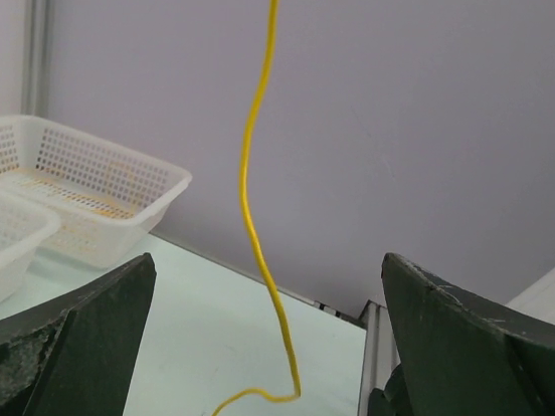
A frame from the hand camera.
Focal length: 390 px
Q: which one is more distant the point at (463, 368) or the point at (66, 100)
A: point at (66, 100)
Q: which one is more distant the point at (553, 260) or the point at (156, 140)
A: point at (156, 140)
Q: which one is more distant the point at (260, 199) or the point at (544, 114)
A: point at (260, 199)
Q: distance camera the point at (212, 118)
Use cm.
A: 67.8
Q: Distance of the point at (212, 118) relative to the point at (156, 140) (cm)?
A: 12.0
